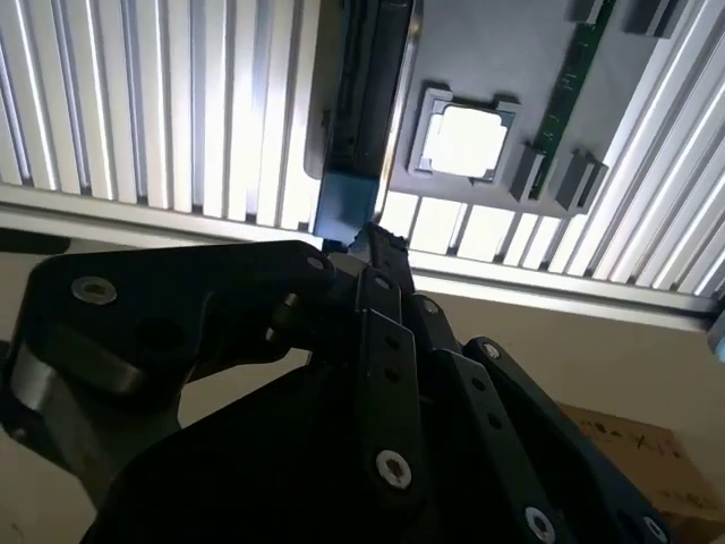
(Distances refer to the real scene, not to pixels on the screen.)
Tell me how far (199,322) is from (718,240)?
41.7 centimetres

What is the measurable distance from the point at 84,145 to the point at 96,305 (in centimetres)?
30.0

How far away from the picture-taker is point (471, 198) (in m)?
0.321

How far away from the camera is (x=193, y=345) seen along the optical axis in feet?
0.240

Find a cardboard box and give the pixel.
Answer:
(634, 455)

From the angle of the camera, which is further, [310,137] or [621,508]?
[310,137]

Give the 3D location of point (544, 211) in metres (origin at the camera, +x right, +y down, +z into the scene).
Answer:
(0.134, -0.043, 0.326)

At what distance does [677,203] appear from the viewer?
334 millimetres

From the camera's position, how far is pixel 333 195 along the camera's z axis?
162 mm

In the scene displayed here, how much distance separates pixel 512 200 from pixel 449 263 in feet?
0.235

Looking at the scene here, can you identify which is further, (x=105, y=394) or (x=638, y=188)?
(x=638, y=188)

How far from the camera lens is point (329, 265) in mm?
115

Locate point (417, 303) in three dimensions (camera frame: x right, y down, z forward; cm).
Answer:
(1.6, 0.9, 12.5)

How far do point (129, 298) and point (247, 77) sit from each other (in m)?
0.249

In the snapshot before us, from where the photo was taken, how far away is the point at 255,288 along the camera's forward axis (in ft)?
0.314

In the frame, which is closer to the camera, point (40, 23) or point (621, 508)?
point (621, 508)

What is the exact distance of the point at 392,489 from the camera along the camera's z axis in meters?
0.062

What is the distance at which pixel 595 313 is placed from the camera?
0.385 m
